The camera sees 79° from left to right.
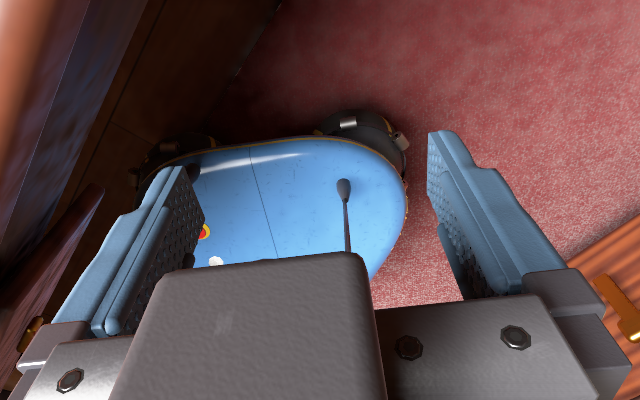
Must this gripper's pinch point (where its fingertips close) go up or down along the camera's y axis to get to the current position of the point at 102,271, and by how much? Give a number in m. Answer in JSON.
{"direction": "down", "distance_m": 0.029}

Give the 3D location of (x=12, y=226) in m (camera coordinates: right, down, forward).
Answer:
(-0.227, 0.020, 0.287)

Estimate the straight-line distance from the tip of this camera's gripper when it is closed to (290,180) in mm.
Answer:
574

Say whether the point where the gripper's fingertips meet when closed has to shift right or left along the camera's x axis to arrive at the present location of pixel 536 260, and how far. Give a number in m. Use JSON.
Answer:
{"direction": "right", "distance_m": 0.054}

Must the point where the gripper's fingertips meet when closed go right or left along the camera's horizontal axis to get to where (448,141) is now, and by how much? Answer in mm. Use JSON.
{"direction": "right", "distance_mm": 50}

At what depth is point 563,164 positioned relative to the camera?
1015 mm

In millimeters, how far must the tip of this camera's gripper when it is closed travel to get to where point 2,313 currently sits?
271

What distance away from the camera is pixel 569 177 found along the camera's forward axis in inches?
40.92

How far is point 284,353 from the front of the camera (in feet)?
0.14

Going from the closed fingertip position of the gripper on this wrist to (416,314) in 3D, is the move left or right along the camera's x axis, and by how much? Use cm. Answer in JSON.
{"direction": "right", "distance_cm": 2.2}

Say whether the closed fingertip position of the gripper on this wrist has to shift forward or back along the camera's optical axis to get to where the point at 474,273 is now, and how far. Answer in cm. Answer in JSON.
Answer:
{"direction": "back", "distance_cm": 5.0}

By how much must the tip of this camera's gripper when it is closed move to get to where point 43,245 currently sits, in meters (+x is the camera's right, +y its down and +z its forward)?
(-0.227, 0.047, 0.166)

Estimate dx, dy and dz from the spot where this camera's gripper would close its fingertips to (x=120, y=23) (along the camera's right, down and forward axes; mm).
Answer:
(-128, -108, 99)

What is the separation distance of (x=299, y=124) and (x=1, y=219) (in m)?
0.79

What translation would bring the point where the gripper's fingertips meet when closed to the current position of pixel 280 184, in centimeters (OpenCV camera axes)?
(-7.0, -2.0, 57.5)

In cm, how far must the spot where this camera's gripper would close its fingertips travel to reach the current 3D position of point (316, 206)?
60.8

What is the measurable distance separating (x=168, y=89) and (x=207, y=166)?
306 mm

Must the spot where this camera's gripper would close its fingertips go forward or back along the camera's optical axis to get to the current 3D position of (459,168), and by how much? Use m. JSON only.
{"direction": "back", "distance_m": 0.034}

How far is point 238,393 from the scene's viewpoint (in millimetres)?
41

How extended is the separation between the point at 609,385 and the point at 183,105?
3.163 ft
